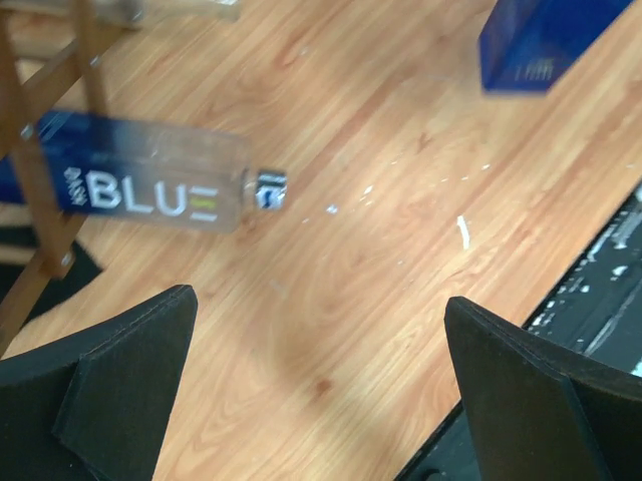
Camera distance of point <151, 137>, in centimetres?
approx. 32.1 cm
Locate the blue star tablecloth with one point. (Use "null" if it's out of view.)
null
